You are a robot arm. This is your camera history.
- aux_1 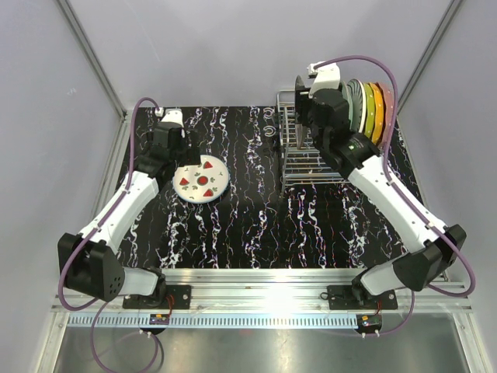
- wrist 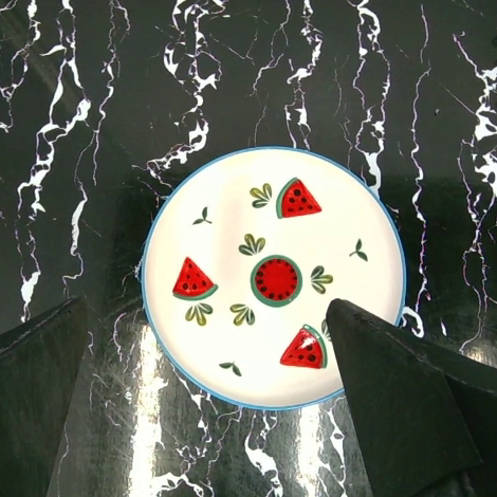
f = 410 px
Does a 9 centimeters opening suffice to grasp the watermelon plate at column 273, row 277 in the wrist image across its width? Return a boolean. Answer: true
